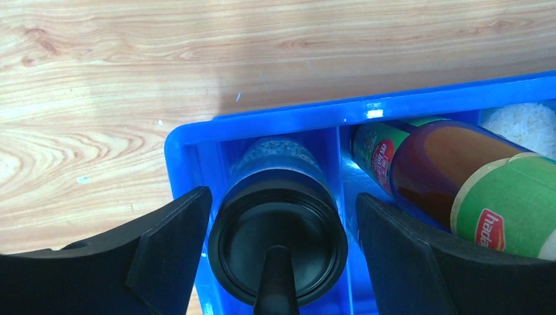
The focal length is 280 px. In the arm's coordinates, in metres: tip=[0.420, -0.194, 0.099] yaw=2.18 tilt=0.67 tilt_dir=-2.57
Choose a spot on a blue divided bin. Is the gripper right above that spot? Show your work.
Blue divided bin: pixel (228, 136)
Going straight down, the gripper lands at: (281, 195)
Gap right in the picture ≈ -0.027 m
Gap up in the picture ≈ 0.032 m
Picture right, in the arm's axes = (cos(yaw), sin(yaw)) = (cos(2.18), sin(2.18)) = (-0.572, 0.820)
Picture up, in the arm's axes = (-sin(yaw), cos(yaw)) = (-0.820, -0.572)
Move = gap right · picture right + gap up · picture up = -0.027 · (-0.572, 0.820) + 0.032 · (-0.820, -0.572) = (-0.011, -0.040) m
Target = tip + move = (0.420, -0.194) + (-0.011, -0.040) = (0.409, -0.234) m
Distance to move = √((-0.011)² + (-0.040)²) = 0.041 m
Lined up (within 0.02 m)? 0.041 ≥ 0.02, so no
